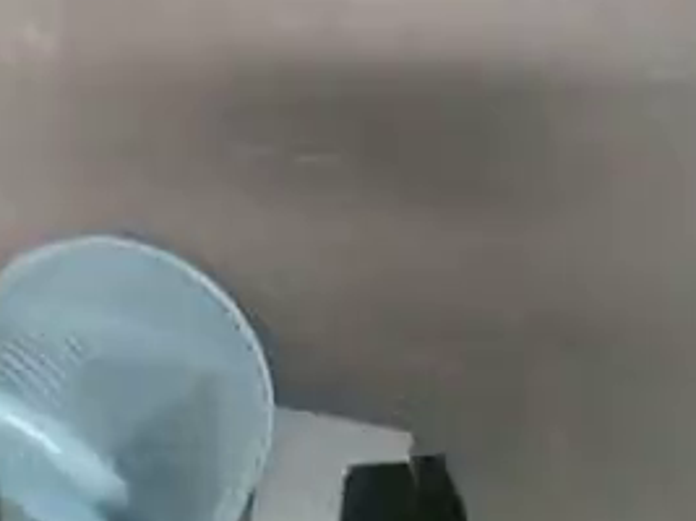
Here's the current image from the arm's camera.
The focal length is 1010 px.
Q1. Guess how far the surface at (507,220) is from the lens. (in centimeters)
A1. 23.3 centimeters

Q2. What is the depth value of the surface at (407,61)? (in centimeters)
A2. 22.6 centimeters

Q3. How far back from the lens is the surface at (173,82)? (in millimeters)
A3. 231 millimeters

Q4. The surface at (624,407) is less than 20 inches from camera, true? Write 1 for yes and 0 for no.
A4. 1

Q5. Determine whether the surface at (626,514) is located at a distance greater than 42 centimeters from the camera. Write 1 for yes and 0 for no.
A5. 0

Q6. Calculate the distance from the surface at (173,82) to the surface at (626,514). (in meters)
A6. 0.147 meters

